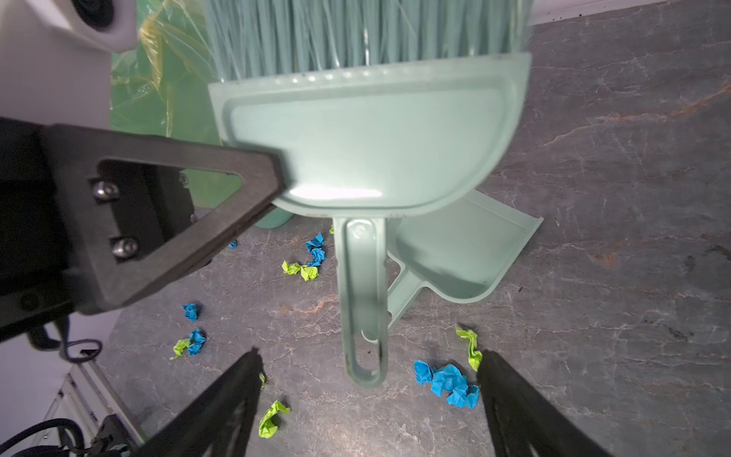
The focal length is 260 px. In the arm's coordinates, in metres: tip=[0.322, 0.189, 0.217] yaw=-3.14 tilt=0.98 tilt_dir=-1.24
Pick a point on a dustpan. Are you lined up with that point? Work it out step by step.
Dustpan: at (463, 254)
Where the gripper would land, going straight down: (453, 355)
Offset right in the picture ≈ 0.025 m
Offset up in the picture ≈ 0.098 m
Picture right, in the arm's axes = (cos(yaw), sin(yaw)) = (cos(-3.14), sin(-3.14)) = (-1.000, -0.002)
Picture up, in the arm's axes = (-sin(yaw), cos(yaw)) = (0.002, -1.000)
Move = offset right × picture right + offset up × picture up = 0.025 × (-1.000, -0.002) + 0.098 × (0.002, -1.000) = (-0.025, -0.098) m
New position = tip + move = (0.322, 0.189) + (-0.025, -0.098) = (0.297, 0.091) m
Length of the move = √((-0.025)² + (-0.098)²) = 0.101 m
Lined up (within 0.02 m)? 0.101 ≥ 0.02, so no
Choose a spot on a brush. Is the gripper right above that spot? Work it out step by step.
Brush: at (375, 138)
Where the gripper would land, going straight down: (453, 355)
Offset right in the picture ≈ 0.017 m, ignoring height (the point only appears left of the landing spot because of the viewpoint)
Offset up in the picture ≈ 0.072 m
Picture right, in the arm's axes = (cos(yaw), sin(yaw)) = (cos(-3.14), sin(-3.14)) = (-1.000, -0.002)
Picture up, in the arm's axes = (-sin(yaw), cos(yaw)) = (0.002, -1.000)
Move = offset right × picture right + offset up × picture up = 0.017 × (-1.000, -0.002) + 0.072 × (0.002, -1.000) = (-0.017, -0.072) m
New position = tip + move = (0.322, 0.189) + (-0.017, -0.072) = (0.305, 0.117) m
Length of the move = √((-0.017)² + (-0.072)²) = 0.074 m
Lined up (within 0.02 m)? 0.074 ≥ 0.02, so no
